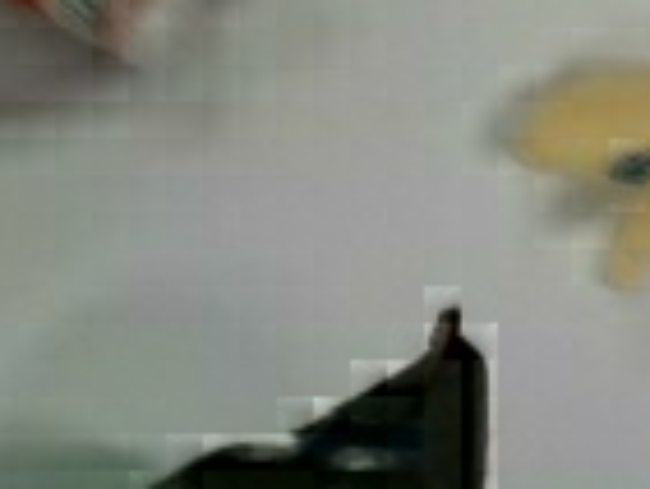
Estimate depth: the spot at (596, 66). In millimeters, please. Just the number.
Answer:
508
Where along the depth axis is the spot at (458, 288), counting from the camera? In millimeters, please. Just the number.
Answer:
524
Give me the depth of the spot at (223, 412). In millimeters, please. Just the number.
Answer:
539
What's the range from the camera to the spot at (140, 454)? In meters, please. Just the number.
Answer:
0.543
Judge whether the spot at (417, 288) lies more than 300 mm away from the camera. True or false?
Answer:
true
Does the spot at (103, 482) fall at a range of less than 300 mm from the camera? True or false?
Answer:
false
